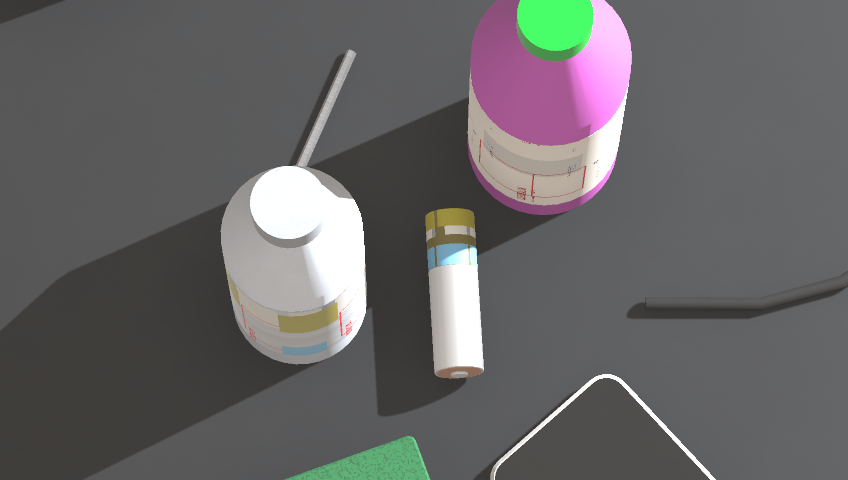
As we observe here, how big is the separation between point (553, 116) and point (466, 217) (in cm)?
11.1

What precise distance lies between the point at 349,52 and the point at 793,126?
0.643 ft

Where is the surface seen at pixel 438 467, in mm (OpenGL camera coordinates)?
(6, -96, -1593)

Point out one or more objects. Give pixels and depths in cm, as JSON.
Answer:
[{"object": "battery", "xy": [454, 293], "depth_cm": 159.2}]

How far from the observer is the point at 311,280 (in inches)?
59.13

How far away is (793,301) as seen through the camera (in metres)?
1.610

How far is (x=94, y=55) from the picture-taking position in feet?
5.394

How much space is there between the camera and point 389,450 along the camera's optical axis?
1.555 metres

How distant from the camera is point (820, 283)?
161.0 centimetres

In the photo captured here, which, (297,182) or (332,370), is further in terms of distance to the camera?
(332,370)

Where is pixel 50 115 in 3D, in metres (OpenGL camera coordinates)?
(-0.162, 0.054, -1.637)

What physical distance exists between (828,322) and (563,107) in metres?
0.182

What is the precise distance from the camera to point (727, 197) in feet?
5.335

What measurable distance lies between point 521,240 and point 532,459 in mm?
99

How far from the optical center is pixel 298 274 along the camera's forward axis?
1.498 metres

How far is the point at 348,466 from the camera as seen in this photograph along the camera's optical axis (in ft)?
5.097

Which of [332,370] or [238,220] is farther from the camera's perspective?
[332,370]
